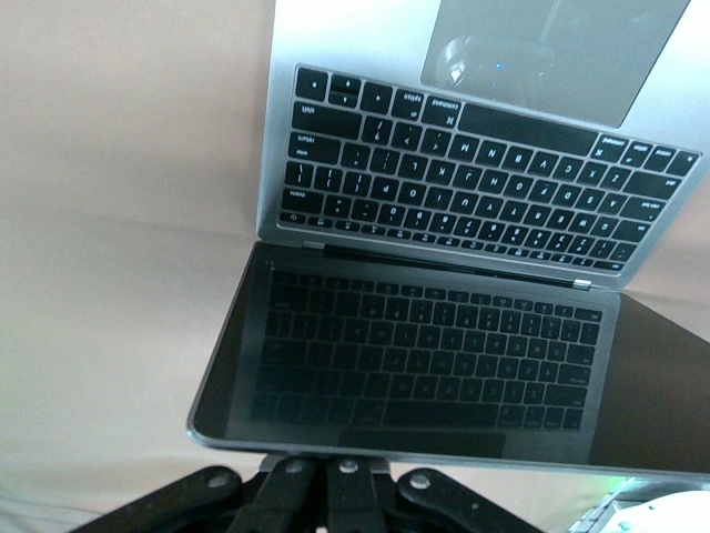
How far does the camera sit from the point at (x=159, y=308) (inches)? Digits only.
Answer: 13.2
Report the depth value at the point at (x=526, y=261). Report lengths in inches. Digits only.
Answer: 13.0
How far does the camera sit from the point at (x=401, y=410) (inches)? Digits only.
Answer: 6.9
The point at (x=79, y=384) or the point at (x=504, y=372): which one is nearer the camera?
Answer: point at (x=504, y=372)
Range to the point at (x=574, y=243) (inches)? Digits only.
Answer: 12.7
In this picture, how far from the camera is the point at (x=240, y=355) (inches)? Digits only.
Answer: 7.2
